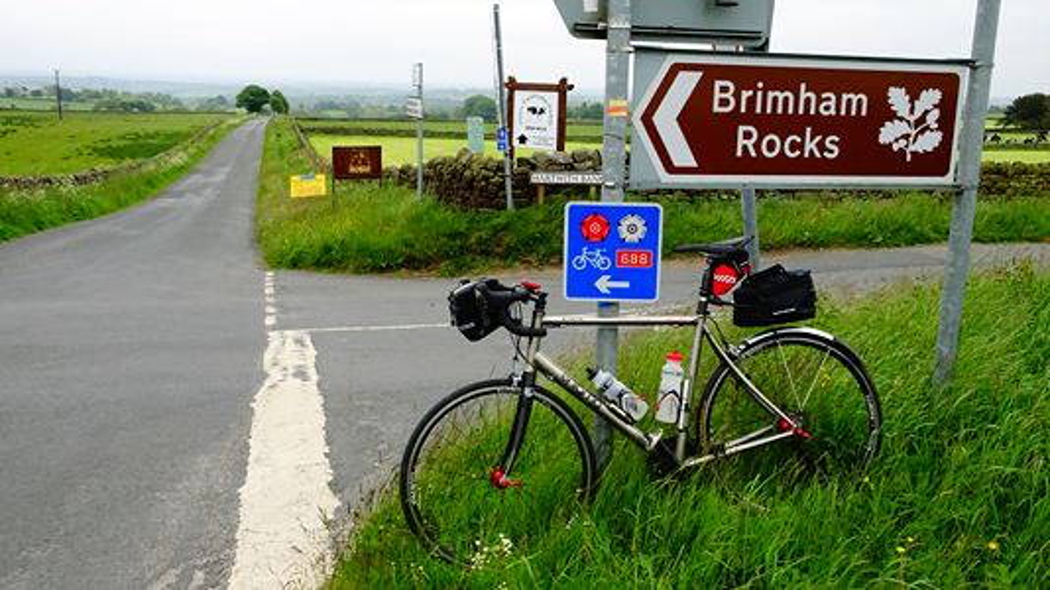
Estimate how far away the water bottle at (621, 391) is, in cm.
326.8
